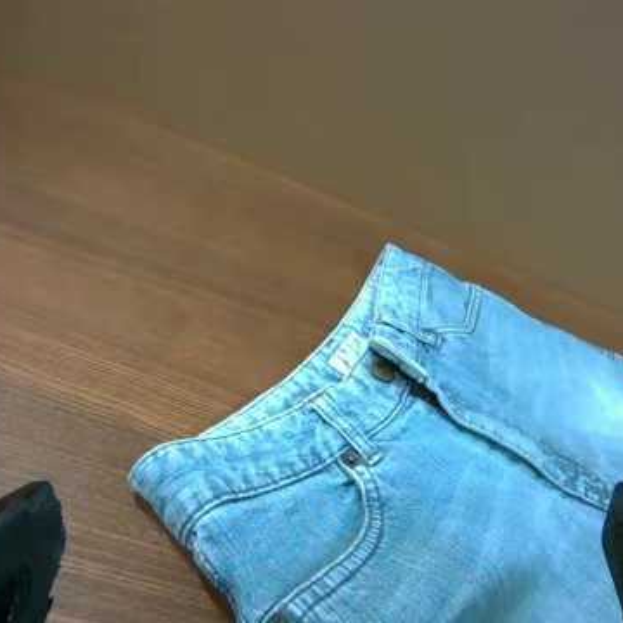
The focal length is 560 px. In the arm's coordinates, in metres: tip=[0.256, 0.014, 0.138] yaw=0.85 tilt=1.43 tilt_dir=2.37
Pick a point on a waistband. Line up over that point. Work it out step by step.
Waistband: at (321, 414)
Where the gripper would land: below the picture
Offset right in the picture ≈ 0.044 m
Offset up in the picture ≈ 0.170 m
Picture right, in the arm's axes = (cos(yaw), sin(yaw)) = (cos(0.85), sin(0.85)) = (0.660, 0.751)
Picture up, in the arm's axes = (-sin(yaw), cos(yaw)) = (-0.751, 0.660)
Move = offset right × picture right + offset up × picture up = 0.044 × (0.660, 0.751) + 0.170 × (-0.751, 0.660) = (-0.099, 0.145) m
New position = tip + move = (0.256, 0.014) + (-0.099, 0.145) = (0.157, 0.159) m
Length of the move = √((-0.099)² + 0.145²) = 0.176 m
Lined up already (within 0.02 m)? 0.176 ≥ 0.02, so no
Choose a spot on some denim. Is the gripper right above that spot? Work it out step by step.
Denim: at (362, 504)
Where the gripper would land: below the picture
Offset right in the picture ≈ 0.069 m
Offset up in the picture ≈ 0.119 m
Picture right, in the arm's axes = (cos(yaw), sin(yaw)) = (cos(0.85), sin(0.85)) = (0.660, 0.751)
Picture up, in the arm's axes = (-sin(yaw), cos(yaw)) = (-0.751, 0.660)
Move = offset right × picture right + offset up × picture up = 0.069 × (0.660, 0.751) + 0.119 × (-0.751, 0.660) = (-0.044, 0.130) m
New position = tip + move = (0.256, 0.014) + (-0.044, 0.130) = (0.212, 0.144) m
Length of the move = √((-0.044)² + 0.130²) = 0.137 m
Lined up (within 0.02 m)? 0.137 ≥ 0.02, so no
